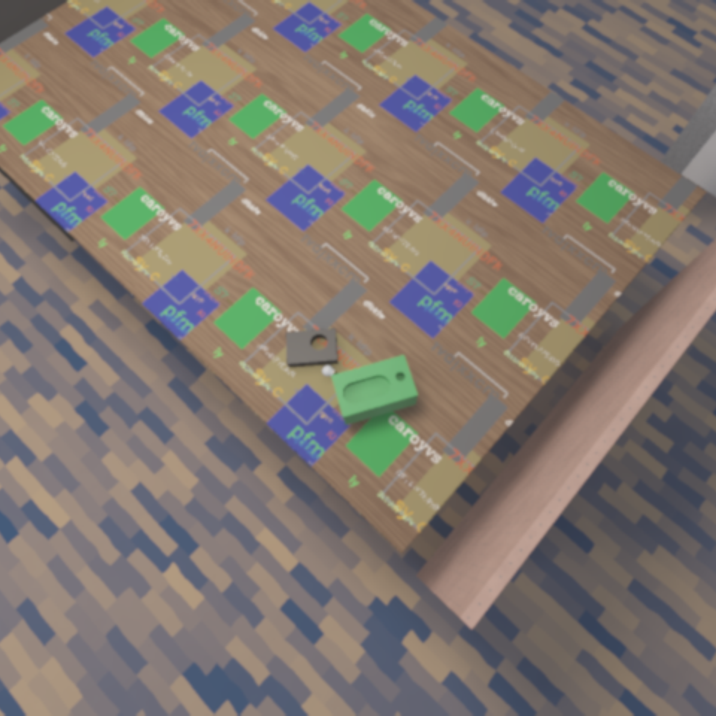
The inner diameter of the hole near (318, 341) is 1.4 inches.
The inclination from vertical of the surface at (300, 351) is 90°.
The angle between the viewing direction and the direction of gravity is 20°.
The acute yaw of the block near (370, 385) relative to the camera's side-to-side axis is 16°.
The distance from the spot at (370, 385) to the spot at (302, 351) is 6.7 inches.
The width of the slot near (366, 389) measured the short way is 1.7 inches.
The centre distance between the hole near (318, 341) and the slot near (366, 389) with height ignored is 6.1 inches.
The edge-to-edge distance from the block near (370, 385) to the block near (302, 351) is 1.8 inches.
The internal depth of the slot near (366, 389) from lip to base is 0.6 inches.
